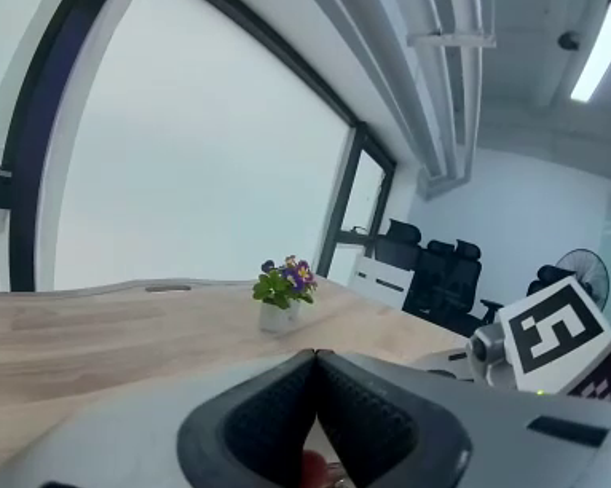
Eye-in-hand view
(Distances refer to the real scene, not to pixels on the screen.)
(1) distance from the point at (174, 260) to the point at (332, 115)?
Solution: About 1306 millimetres.
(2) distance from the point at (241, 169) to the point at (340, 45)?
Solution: About 738 millimetres.
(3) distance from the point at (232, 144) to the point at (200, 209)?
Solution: About 325 millimetres.
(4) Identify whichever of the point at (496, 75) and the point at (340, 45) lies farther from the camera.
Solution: The point at (496, 75).
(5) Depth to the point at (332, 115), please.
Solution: About 1485 millimetres.
